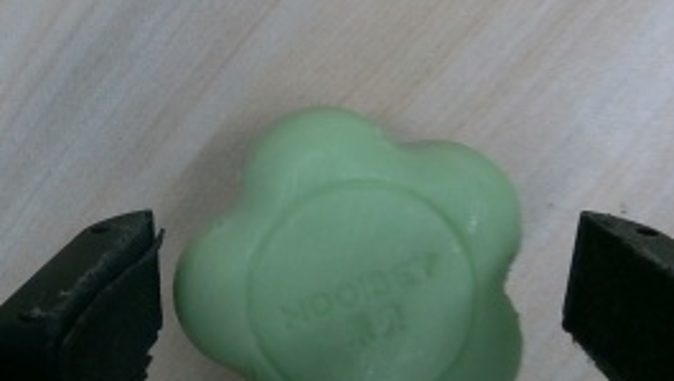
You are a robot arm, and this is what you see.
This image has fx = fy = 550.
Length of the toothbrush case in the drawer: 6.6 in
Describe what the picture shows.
A green, flower-shaped object that looks like a bar of soap, with faint raised or pressed lettering, lies on a pale wood-grain surface between two black gripper fingers.
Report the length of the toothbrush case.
The toothbrush case is 6.6 in long.
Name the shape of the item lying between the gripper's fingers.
It is shaped like a flower with rounded petals.
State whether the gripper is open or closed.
The gripper is open.
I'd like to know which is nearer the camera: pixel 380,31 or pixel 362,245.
pixel 362,245
